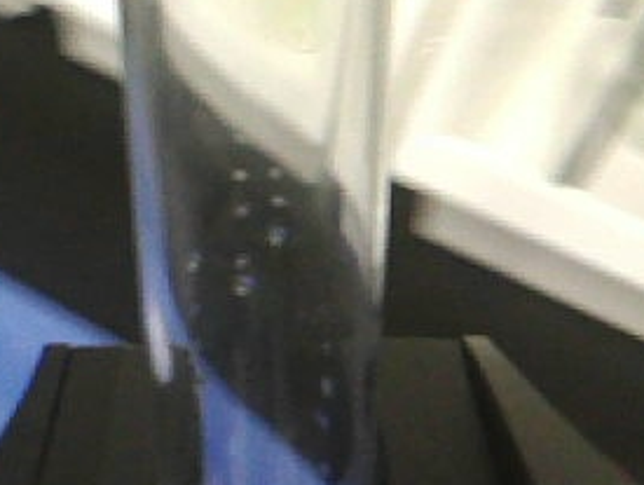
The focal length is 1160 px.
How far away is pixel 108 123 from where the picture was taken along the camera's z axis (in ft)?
1.47

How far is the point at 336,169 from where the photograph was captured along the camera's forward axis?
0.09m

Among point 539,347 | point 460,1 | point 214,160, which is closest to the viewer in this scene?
point 214,160

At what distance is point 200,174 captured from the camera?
8.7 centimetres

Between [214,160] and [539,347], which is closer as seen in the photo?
[214,160]

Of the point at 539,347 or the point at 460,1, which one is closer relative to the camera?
the point at 460,1

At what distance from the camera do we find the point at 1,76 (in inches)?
18.05

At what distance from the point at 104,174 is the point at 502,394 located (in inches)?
13.71

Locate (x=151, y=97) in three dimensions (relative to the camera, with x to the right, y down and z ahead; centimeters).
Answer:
(-1.3, -1.1, 8.7)

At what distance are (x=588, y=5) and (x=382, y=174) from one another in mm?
129

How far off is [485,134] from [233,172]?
0.36 metres

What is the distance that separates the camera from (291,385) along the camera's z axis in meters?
0.09

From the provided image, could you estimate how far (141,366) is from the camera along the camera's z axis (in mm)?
102

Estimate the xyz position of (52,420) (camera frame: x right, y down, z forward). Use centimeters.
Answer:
(-2.2, 1.4, 9.6)

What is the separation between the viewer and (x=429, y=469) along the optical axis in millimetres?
93

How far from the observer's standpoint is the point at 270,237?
3.52 inches

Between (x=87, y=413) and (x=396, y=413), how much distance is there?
0.03m

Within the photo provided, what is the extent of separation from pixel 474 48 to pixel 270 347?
295 millimetres

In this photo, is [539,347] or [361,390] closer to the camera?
[361,390]

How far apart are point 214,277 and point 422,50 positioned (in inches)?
11.04

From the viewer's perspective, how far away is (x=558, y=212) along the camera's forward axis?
0.35 metres

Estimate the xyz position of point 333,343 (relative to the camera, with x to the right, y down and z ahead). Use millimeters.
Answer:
(1, 8, 94)

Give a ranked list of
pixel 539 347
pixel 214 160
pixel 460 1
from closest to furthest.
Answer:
pixel 214 160 < pixel 460 1 < pixel 539 347
